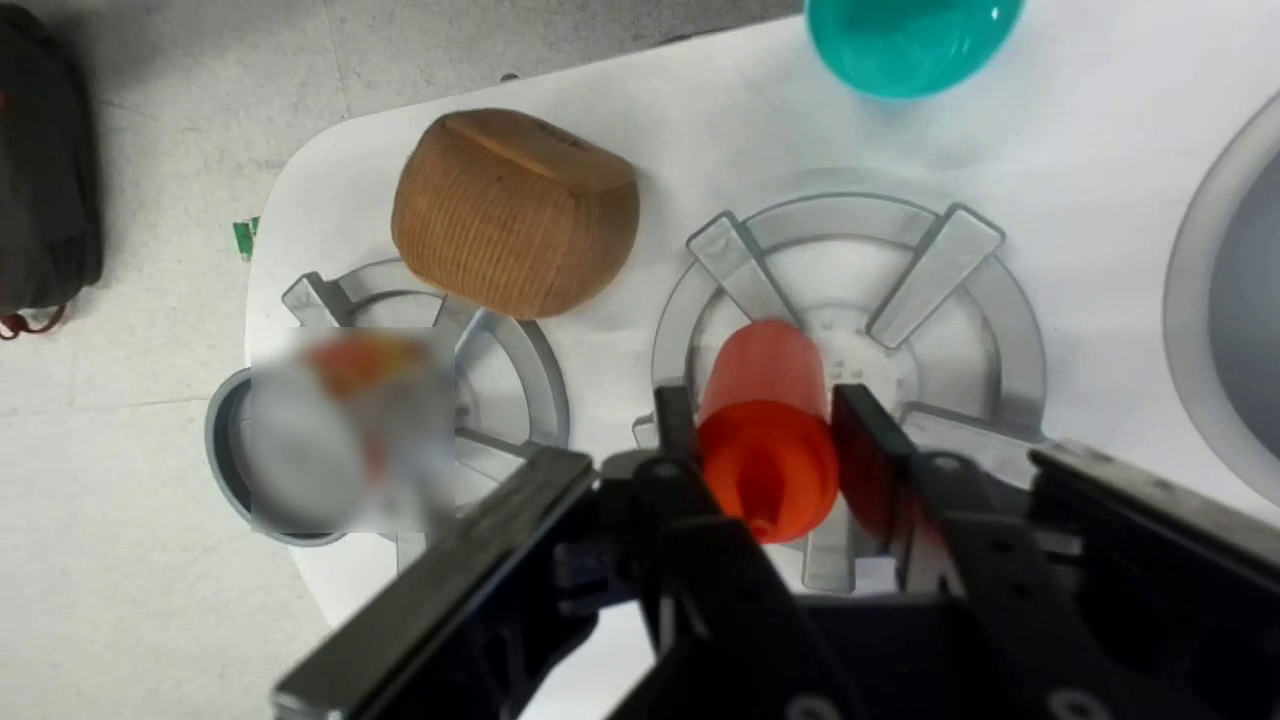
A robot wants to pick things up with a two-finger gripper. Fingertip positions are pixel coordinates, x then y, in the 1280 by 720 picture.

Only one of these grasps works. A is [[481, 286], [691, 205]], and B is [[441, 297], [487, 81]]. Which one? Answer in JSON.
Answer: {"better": "B", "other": "finger_hits_object"}

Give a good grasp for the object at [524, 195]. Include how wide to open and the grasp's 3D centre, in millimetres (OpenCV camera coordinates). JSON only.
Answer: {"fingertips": [[534, 341], [556, 87]], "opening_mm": 83, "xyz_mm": [-31, -47, 242]}

